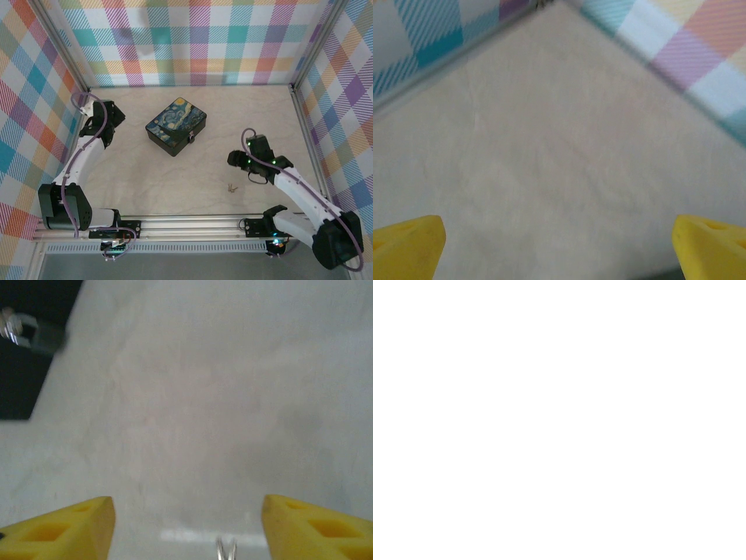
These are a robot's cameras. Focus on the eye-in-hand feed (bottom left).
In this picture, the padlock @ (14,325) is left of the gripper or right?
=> left
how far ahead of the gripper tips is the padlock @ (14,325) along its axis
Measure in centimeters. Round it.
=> 16cm
